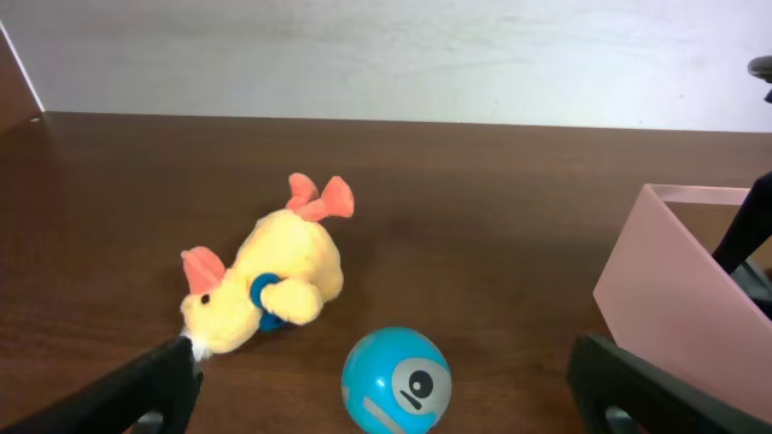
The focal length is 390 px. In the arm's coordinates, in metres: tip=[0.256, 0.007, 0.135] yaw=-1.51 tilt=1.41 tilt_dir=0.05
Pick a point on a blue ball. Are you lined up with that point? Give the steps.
Blue ball: at (395, 385)
Going straight down, the gripper lands: below the image
Offset right in the image ≈ 0.006 m
Offset up in the image ≈ 0.048 m
Image right, in the arm's axes = (cos(yaw), sin(yaw)) = (cos(-1.51), sin(-1.51)) = (0.061, -0.998)
Image up, in the arm's axes = (-sin(yaw), cos(yaw)) = (0.998, 0.061)
Move = offset right × image right + offset up × image up = 0.006 × (0.061, -0.998) + 0.048 × (0.998, 0.061) = (0.048, -0.003) m
Target = tip + move = (0.256, 0.007) + (0.048, -0.003) = (0.304, 0.004) m
Length of the move = √(0.048² + (-0.003)²) = 0.048 m
Lined up (within 0.02 m)? 0.048 ≥ 0.02, so no
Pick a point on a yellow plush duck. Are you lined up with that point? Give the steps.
Yellow plush duck: at (282, 279)
Going straight down, the gripper lands: below the image
Offset right in the image ≈ -0.066 m
Offset up in the image ≈ 0.130 m
Image right, in the arm's axes = (cos(yaw), sin(yaw)) = (cos(-1.51), sin(-1.51)) = (0.061, -0.998)
Image up, in the arm's axes = (-sin(yaw), cos(yaw)) = (0.998, 0.061)
Move = offset right × image right + offset up × image up = -0.066 × (0.061, -0.998) + 0.130 × (0.998, 0.061) = (0.126, 0.074) m
Target = tip + move = (0.256, 0.007) + (0.126, 0.074) = (0.382, 0.081) m
Length of the move = √(0.126² + 0.074²) = 0.146 m
Lined up (within 0.02 m)? 0.146 ≥ 0.02, so no
